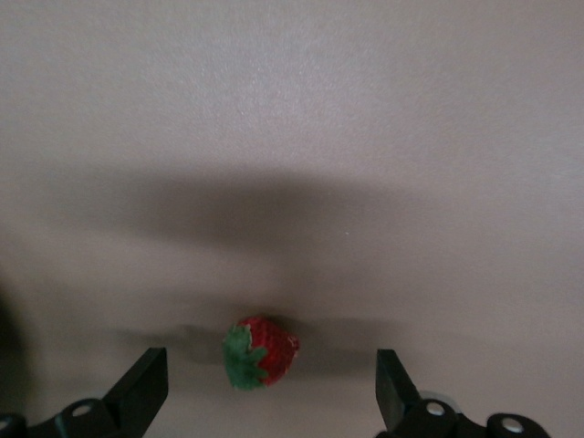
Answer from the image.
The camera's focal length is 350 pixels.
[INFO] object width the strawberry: 3.0 cm
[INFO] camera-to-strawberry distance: 15.3 cm
